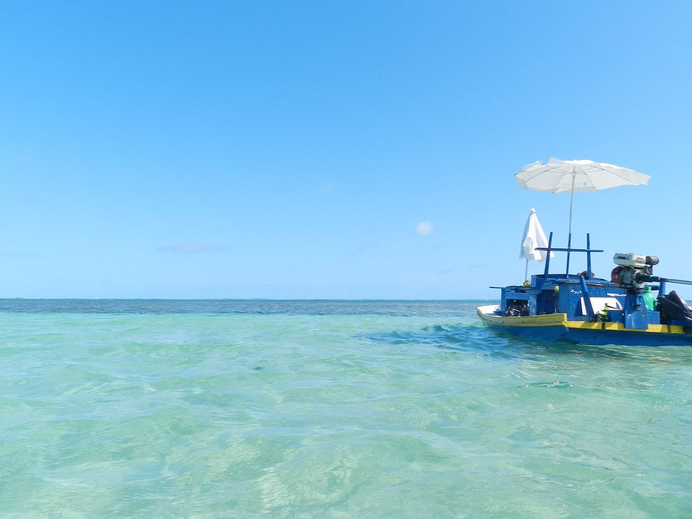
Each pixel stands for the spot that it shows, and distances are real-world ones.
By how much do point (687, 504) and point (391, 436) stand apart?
2391 millimetres

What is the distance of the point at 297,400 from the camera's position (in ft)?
19.3

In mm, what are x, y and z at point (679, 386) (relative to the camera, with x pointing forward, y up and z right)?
(6734, -2069, 5415)

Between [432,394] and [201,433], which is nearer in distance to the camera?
[201,433]

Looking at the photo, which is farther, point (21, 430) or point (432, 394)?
point (432, 394)

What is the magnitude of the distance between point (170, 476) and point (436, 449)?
241 cm

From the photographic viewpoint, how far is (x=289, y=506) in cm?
303

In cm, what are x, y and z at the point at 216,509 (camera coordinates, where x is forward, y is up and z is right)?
(300, -180, -93)

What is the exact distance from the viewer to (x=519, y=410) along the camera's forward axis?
206 inches

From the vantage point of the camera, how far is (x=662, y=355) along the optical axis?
33.4 feet

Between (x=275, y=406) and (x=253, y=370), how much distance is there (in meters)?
2.67

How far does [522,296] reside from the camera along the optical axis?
45.8 ft

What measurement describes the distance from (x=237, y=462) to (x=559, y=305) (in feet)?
32.0

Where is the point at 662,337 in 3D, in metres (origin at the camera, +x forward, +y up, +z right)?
(10.15, -1.92, 7.77)

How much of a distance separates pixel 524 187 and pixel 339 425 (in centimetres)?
1199

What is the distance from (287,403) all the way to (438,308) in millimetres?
43036

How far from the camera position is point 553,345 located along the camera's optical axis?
37.3 feet

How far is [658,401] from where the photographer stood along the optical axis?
18.8 feet

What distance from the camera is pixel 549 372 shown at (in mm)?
7791

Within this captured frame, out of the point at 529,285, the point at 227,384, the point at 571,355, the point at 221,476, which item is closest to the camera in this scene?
the point at 221,476

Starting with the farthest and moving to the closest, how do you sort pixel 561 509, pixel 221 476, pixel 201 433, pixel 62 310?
pixel 62 310 > pixel 201 433 > pixel 221 476 > pixel 561 509

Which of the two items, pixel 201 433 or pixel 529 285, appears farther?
pixel 529 285

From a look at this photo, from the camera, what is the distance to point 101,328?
1807cm
